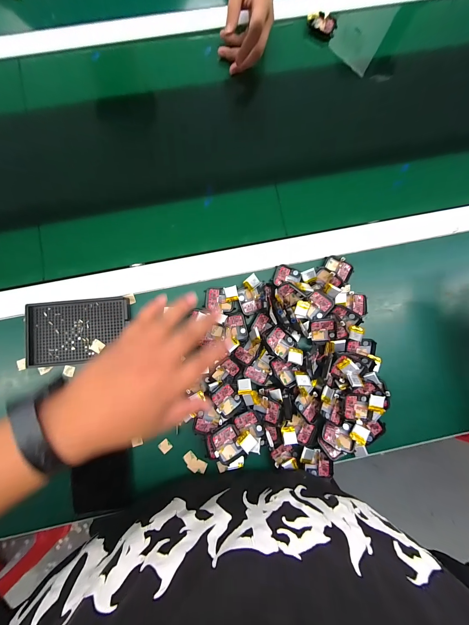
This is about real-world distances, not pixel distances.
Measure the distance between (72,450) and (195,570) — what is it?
0.440ft

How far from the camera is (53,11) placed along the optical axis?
388mm

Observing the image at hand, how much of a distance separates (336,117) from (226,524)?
1446 millimetres

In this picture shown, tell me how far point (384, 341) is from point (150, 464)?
1.557ft

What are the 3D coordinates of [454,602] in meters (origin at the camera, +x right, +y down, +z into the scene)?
(0.167, 0.221, 0.193)

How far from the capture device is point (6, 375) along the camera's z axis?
333 millimetres

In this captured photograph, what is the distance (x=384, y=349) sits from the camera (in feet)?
1.61

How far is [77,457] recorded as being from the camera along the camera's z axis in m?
0.19

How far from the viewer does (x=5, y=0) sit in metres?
0.40

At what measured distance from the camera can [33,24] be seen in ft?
1.33

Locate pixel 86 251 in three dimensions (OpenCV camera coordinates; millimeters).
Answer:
(-244, -101, 373)

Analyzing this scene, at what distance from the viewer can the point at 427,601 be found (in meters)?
0.19

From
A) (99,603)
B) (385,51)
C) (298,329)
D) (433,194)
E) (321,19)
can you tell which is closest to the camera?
(99,603)

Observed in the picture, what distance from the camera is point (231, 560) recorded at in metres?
0.19

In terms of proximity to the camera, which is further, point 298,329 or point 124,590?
point 298,329

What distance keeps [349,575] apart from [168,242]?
43.8 cm

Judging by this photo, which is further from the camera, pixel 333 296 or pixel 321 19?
pixel 321 19

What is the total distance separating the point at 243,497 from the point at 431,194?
2.319 ft

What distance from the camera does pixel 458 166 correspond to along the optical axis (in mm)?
503

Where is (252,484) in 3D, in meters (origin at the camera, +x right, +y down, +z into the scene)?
(0.021, 0.210, 0.295)

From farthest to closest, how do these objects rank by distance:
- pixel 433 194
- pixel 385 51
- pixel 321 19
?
pixel 385 51
pixel 433 194
pixel 321 19

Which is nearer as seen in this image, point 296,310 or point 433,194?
point 296,310

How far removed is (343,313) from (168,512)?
0.32 metres
